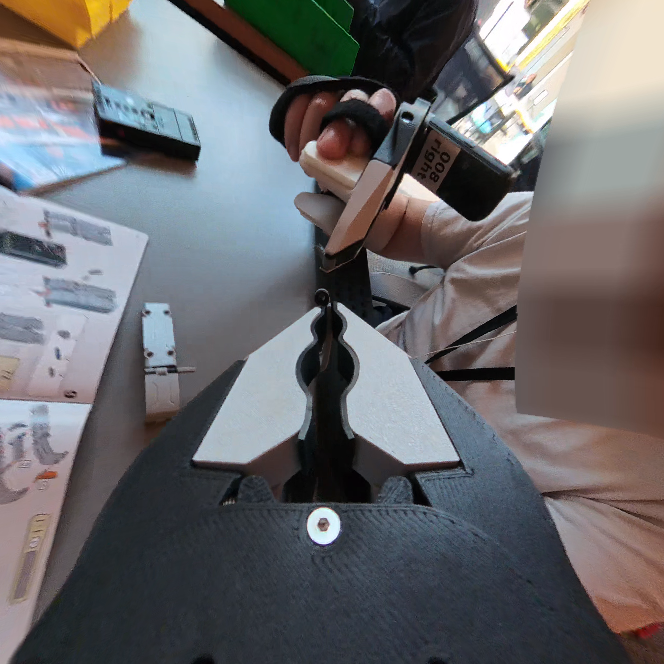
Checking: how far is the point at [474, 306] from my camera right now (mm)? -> 393 mm
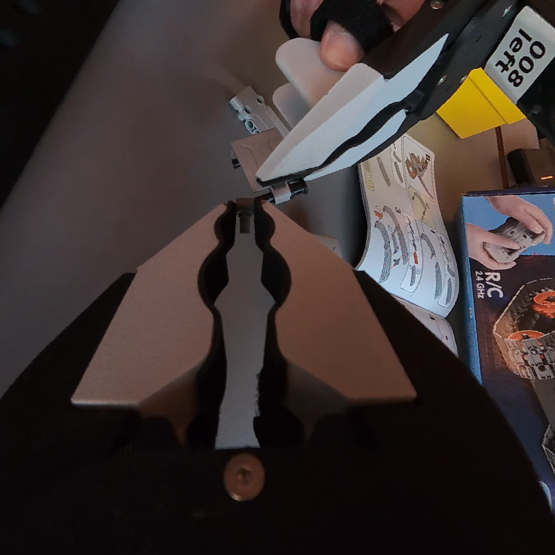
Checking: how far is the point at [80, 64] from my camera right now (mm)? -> 153 mm
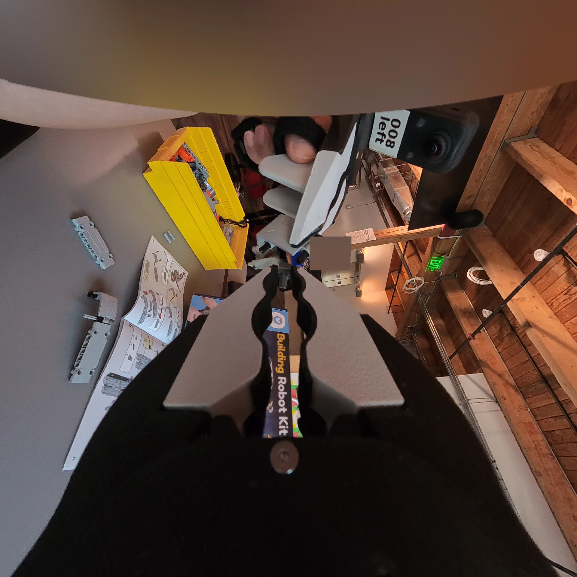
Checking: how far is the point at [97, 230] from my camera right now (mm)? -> 345 mm
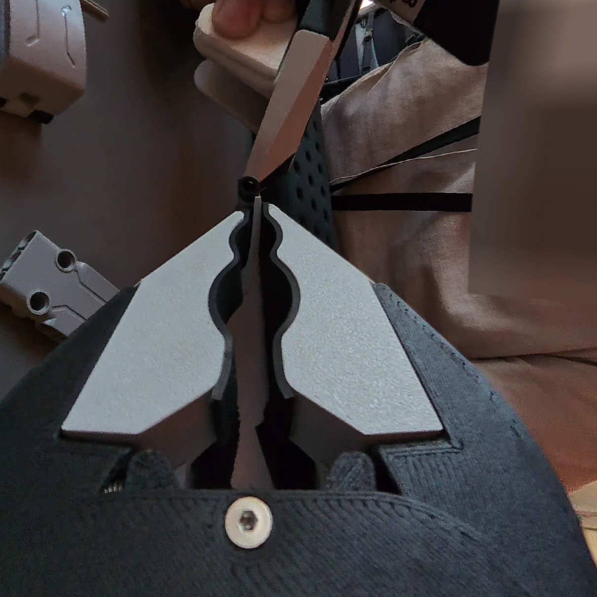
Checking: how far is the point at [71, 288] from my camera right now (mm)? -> 121 mm
